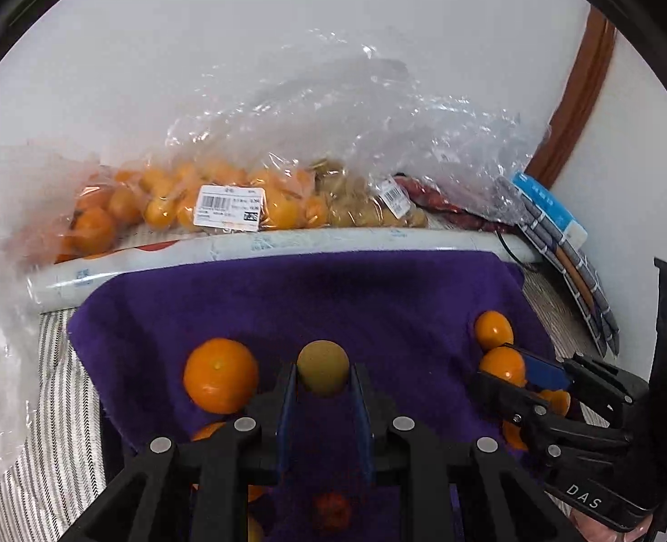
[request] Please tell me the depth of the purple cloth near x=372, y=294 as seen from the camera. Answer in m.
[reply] 0.210 m
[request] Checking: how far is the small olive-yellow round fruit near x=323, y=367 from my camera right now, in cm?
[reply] 11.3 cm
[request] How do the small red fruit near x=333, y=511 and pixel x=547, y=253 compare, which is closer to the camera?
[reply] The small red fruit near x=333, y=511
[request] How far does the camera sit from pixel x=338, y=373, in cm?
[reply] 11.4 cm
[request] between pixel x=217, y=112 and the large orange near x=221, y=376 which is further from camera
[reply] Pixel x=217, y=112
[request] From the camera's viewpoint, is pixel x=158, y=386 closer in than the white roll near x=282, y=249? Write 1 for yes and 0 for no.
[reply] 1
